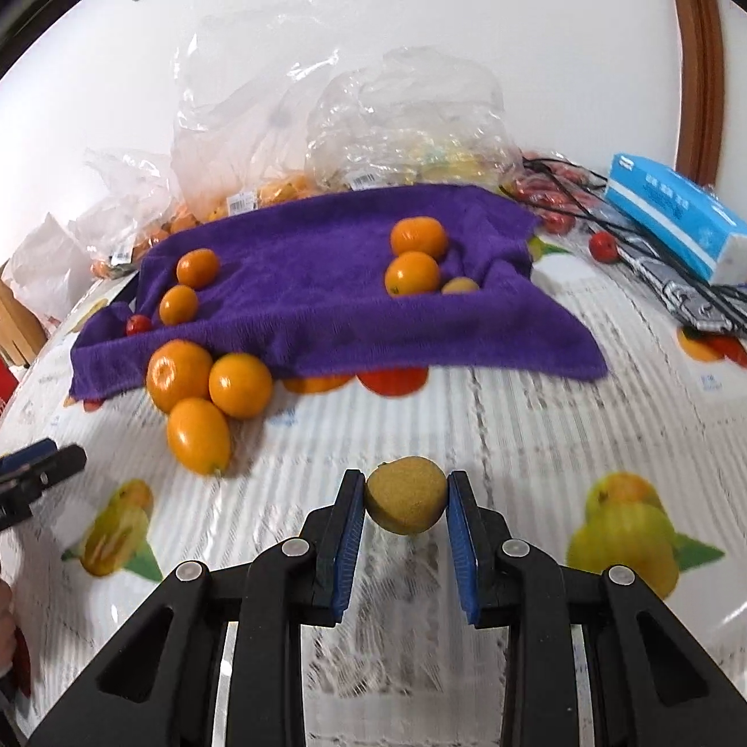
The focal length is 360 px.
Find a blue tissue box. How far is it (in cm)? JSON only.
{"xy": [681, 229], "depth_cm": 20.9}
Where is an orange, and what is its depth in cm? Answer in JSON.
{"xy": [180, 366], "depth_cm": 15.7}
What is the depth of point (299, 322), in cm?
16.9
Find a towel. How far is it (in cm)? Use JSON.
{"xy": [298, 296], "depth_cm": 23.4}
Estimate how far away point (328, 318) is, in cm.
16.8
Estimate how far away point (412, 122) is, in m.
0.255
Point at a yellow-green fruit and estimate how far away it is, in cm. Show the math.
Position in the image: (406, 491)
Edges: (406, 457), (406, 534)
Size in pixels = 534 - 457 = 77 px
Real size: about 2.5 cm
Depth = focal length * real size / size in pixels = 360 * 2.5 / 77 = 11.7 cm
